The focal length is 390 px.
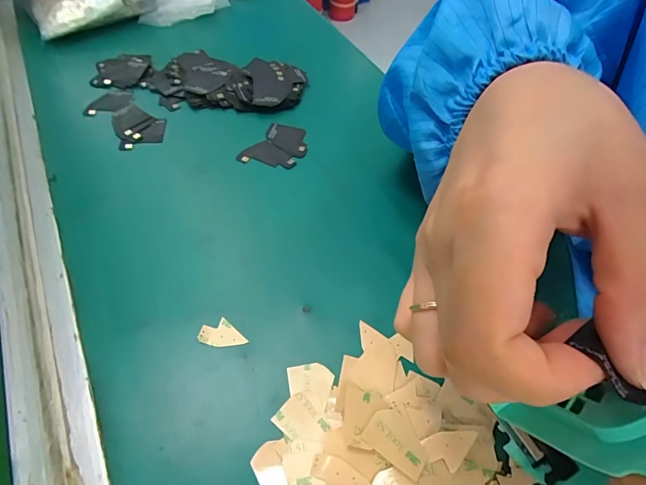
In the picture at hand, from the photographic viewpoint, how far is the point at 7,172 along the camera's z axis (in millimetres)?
281

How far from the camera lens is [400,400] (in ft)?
0.659

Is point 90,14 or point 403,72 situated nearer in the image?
point 403,72

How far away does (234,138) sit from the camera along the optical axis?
0.315 metres

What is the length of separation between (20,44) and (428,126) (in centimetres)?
41.5

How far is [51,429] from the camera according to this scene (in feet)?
0.616

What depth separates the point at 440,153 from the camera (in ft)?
0.610

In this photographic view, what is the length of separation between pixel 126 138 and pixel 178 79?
0.263 ft

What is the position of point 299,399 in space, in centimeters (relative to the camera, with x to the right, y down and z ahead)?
(-1.2, 8.0, 20.1)

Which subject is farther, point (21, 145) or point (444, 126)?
point (21, 145)

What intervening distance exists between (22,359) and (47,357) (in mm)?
12

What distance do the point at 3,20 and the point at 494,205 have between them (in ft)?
1.761

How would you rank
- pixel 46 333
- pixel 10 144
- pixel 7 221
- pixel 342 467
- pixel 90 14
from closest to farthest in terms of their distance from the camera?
pixel 342 467 → pixel 46 333 → pixel 7 221 → pixel 10 144 → pixel 90 14

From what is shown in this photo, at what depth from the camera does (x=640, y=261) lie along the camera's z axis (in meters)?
0.104

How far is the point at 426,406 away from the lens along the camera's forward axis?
19.9 cm

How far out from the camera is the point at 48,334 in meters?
0.216

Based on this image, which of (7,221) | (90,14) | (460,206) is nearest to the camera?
(460,206)

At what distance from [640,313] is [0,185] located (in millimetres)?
362

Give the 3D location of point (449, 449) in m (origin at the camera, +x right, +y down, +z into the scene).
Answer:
(0.058, 0.095, 0.181)

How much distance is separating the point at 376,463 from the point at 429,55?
19.0 cm

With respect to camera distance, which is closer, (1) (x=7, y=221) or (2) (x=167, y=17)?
(1) (x=7, y=221)

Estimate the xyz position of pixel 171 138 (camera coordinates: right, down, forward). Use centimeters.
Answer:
(-11.9, -8.2, 30.9)

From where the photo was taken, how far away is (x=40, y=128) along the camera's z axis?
0.312m
